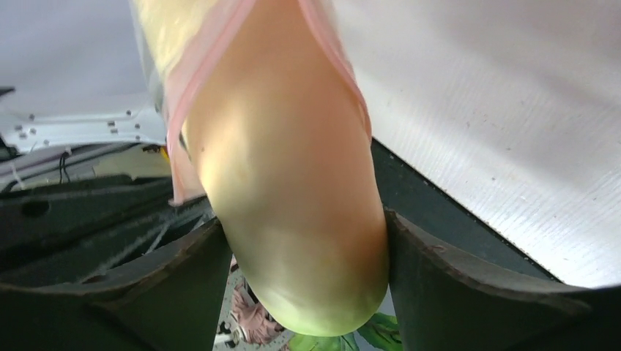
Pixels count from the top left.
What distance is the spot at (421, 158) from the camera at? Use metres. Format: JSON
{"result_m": 0.303}
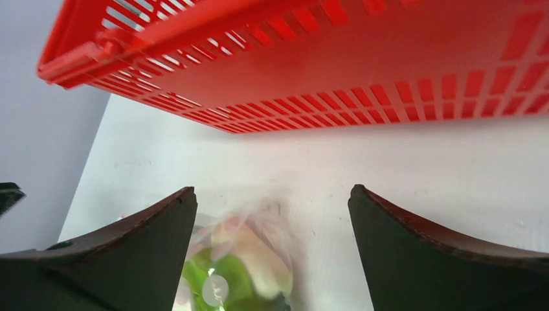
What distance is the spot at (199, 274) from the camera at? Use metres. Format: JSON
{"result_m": 0.269}
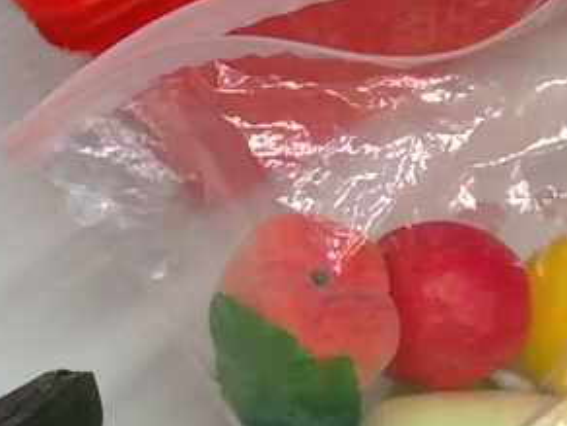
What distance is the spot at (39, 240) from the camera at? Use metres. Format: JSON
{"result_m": 0.575}
